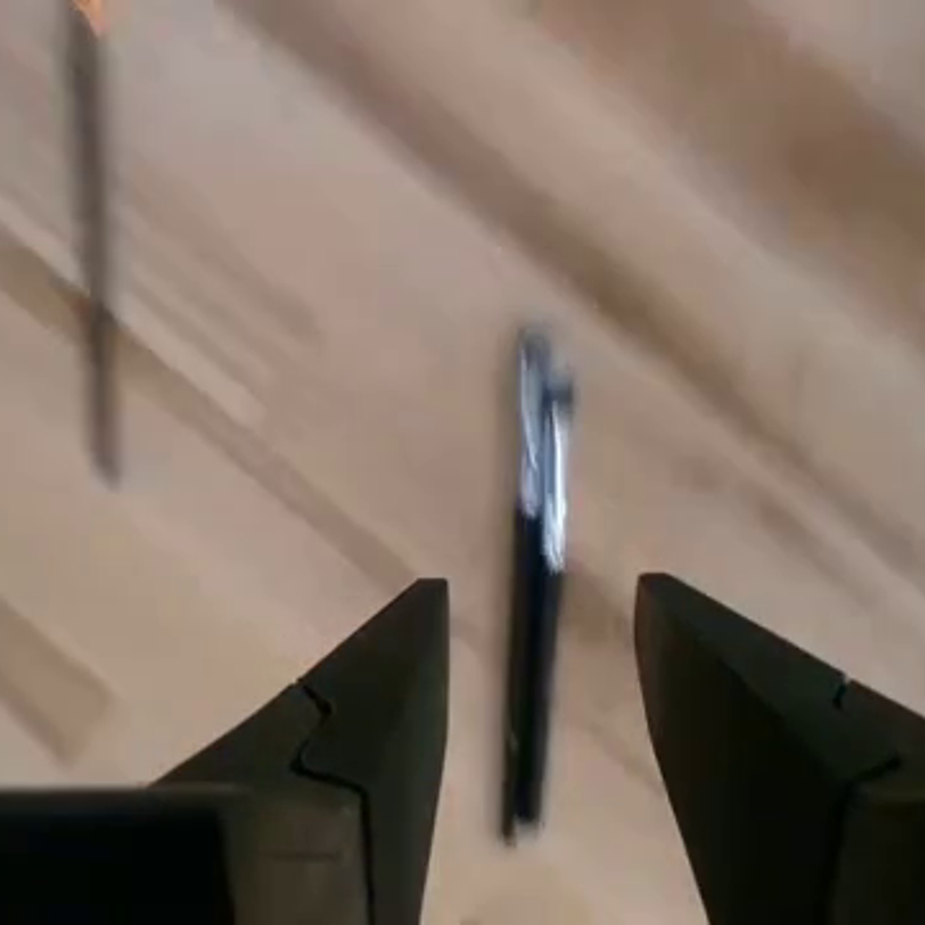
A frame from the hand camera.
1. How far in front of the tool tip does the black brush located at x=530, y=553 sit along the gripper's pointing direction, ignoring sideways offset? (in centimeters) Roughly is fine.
12 cm
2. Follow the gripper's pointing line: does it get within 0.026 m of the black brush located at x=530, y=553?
no
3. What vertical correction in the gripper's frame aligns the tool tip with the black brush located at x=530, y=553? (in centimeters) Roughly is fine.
down by 5 cm
